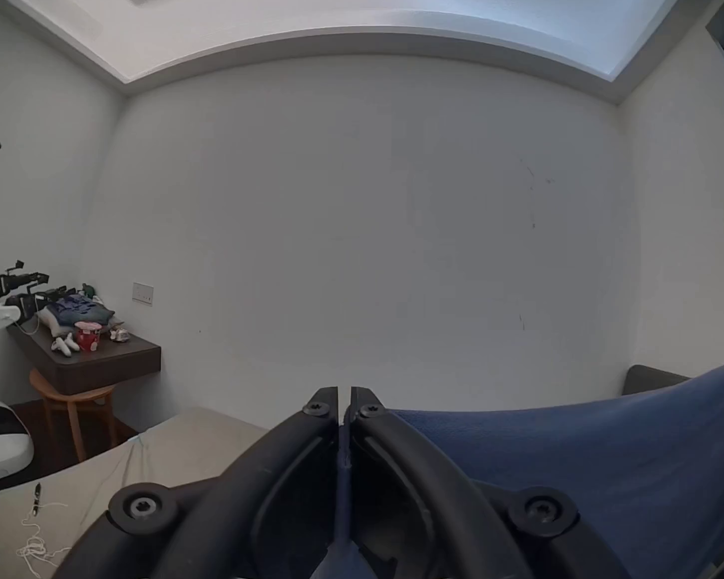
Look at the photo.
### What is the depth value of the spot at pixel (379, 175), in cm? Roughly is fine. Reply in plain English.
The spot at pixel (379, 175) is at a depth of 108 cm.

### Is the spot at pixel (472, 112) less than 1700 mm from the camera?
yes

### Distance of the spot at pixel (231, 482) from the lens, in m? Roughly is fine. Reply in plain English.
The camera sees the spot at pixel (231, 482) at a depth of 0.05 m.

